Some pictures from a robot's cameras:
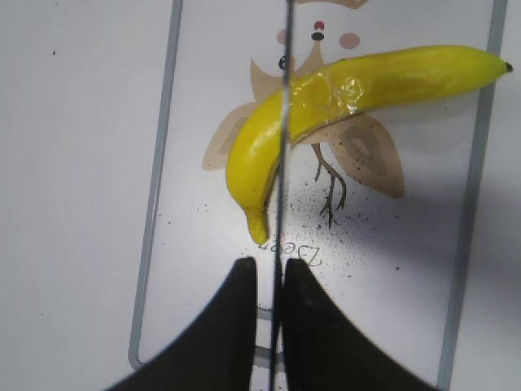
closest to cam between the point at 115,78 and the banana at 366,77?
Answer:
banana at 366,77
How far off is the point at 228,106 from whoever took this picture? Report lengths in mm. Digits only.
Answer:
288
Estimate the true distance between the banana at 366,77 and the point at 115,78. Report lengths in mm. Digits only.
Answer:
191
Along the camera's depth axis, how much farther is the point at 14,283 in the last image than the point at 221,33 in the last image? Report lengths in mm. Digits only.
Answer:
49
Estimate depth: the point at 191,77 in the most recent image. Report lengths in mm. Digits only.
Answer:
293
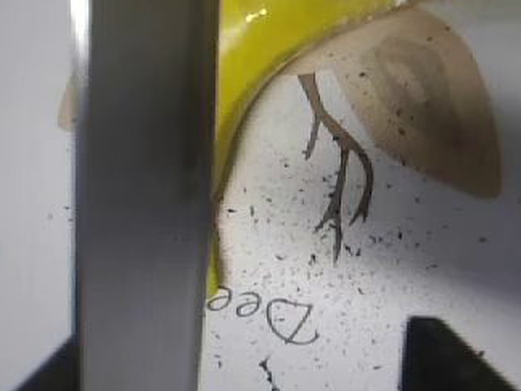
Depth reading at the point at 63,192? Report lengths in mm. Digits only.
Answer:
262
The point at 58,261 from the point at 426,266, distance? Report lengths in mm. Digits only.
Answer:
121
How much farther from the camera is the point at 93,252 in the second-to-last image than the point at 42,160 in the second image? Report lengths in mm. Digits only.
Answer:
57
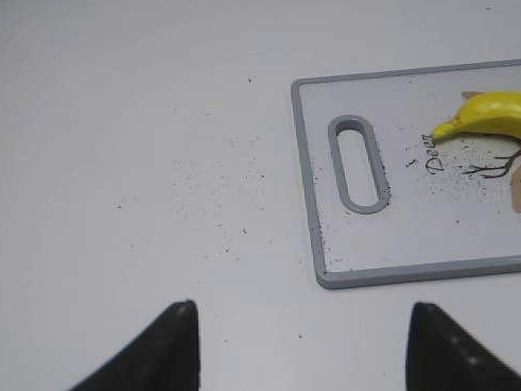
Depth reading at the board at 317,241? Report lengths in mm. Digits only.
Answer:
392
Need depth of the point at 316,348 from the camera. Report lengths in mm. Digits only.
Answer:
346
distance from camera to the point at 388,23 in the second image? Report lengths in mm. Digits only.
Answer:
234
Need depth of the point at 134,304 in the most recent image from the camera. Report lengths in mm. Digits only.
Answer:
378
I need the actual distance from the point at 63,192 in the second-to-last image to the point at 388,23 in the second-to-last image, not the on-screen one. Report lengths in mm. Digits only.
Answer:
119
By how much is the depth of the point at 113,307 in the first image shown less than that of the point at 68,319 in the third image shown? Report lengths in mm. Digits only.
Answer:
57
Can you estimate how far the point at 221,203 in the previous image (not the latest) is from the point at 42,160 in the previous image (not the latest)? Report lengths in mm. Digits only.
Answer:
63
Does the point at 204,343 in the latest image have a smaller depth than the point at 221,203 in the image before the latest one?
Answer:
No
